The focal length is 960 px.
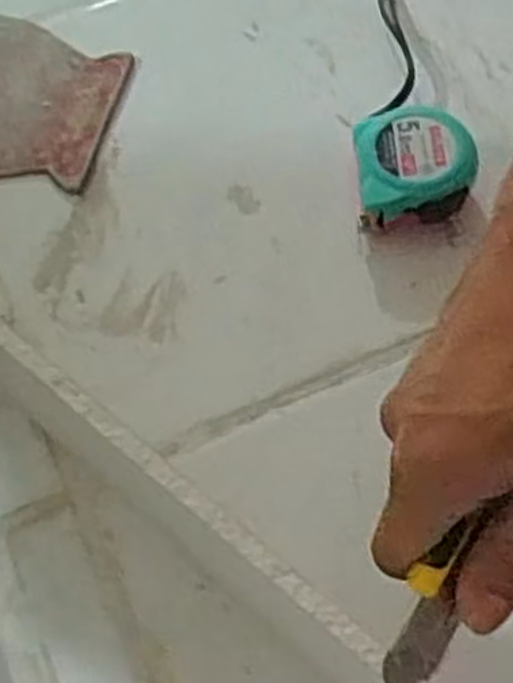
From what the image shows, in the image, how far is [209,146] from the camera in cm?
55.9

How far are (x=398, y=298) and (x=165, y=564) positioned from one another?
0.18 metres

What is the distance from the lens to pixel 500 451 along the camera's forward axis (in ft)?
1.04

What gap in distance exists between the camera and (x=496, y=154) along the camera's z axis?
1.841 ft

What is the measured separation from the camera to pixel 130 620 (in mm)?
443

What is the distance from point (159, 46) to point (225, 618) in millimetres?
346

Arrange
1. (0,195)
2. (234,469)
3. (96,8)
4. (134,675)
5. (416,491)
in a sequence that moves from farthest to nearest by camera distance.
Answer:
1. (96,8)
2. (0,195)
3. (234,469)
4. (134,675)
5. (416,491)

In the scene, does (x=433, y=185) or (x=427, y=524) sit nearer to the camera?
(x=427, y=524)

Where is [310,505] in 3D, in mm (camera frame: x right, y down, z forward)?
(26, 78, 475)

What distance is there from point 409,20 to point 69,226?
257 millimetres

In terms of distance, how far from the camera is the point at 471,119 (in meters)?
0.57

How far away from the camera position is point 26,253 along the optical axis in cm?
52.5

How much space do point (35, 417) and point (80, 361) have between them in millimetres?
37

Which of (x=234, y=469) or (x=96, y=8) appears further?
(x=96, y=8)

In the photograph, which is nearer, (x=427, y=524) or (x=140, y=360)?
(x=427, y=524)

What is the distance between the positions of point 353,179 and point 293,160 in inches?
1.47

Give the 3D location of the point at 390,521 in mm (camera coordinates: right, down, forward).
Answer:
(47, 63, 351)

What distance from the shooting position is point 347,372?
500 mm

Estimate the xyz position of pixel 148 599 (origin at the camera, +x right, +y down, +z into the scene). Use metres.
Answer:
(-0.050, 0.117, 0.448)

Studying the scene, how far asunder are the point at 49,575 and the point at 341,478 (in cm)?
14.7

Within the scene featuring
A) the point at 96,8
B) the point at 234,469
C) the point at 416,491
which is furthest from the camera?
the point at 96,8

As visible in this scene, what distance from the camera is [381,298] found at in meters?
0.52

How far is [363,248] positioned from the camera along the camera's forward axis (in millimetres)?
533
